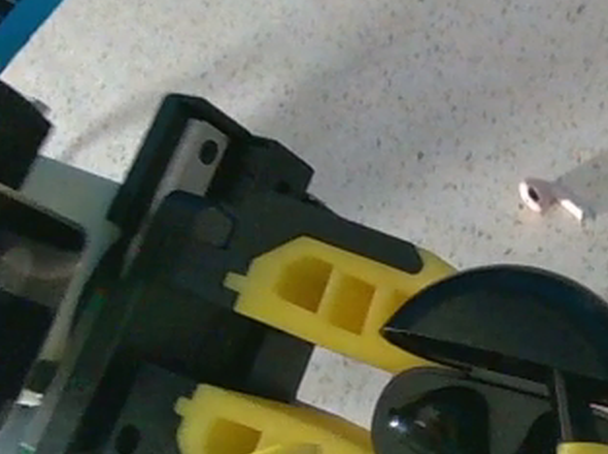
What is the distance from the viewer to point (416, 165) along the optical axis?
1.227ft

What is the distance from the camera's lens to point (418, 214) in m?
0.36

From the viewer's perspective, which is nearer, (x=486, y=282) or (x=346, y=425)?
(x=486, y=282)

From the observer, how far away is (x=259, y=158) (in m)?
0.19

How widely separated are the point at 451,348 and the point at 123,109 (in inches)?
17.58

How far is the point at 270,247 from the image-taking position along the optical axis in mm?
158

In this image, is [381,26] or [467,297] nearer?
[467,297]

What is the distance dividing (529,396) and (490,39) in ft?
0.93

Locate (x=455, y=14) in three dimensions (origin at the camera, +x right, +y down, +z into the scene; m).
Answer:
(0.080, -0.113, 0.392)

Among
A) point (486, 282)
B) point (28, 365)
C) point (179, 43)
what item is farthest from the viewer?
point (179, 43)

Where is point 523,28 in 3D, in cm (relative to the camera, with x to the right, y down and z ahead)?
(10.8, -9.9, 36.3)

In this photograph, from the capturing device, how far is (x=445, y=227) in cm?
35.1

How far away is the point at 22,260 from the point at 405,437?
0.07m

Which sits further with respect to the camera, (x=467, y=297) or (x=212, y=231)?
(x=212, y=231)

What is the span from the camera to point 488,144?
0.35 metres

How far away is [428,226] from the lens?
1.171 feet

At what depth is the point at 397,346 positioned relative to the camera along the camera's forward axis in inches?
5.35

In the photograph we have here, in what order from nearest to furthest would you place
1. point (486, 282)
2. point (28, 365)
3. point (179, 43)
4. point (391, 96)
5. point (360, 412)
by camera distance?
1. point (486, 282)
2. point (28, 365)
3. point (360, 412)
4. point (391, 96)
5. point (179, 43)

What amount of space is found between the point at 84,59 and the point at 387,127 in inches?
11.56

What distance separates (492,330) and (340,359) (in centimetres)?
25.0

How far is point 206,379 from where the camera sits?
0.17 m

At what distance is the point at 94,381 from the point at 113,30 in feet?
1.53

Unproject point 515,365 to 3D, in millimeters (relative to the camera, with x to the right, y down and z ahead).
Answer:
(35, 23, 124)
